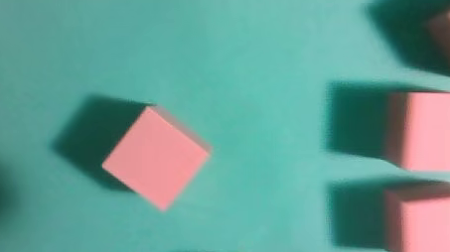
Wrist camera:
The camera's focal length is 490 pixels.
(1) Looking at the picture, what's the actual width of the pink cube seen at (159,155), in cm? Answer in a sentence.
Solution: From the image, the width of the pink cube seen at (159,155) is estimated at 3.1 centimetres.
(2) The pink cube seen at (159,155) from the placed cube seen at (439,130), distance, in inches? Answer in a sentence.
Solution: The straight-line distance between the pink cube seen at (159,155) and the placed cube seen at (439,130) is 4.3 inches.
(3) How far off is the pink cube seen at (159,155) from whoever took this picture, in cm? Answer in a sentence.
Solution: The pink cube seen at (159,155) lies at roughly 19.5 centimetres from the camera.
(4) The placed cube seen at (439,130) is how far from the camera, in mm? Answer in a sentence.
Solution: Looking through the camera, the placed cube seen at (439,130) is about 188 millimetres away.
